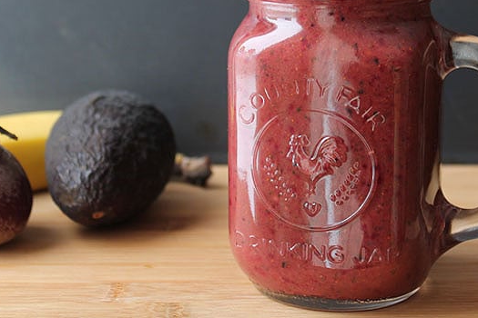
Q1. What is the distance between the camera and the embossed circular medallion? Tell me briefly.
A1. Roughly 46.1 cm.

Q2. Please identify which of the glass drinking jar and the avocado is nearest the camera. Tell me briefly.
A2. Pretty sure it's the glass drinking jar.

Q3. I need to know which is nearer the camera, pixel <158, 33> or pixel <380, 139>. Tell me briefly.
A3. Pixel <380, 139>, it seems.

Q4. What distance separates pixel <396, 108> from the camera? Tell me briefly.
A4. Pixel <396, 108> sits about 45.7 cm away.

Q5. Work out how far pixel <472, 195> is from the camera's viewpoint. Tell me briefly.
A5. It's about 60.5 cm away.

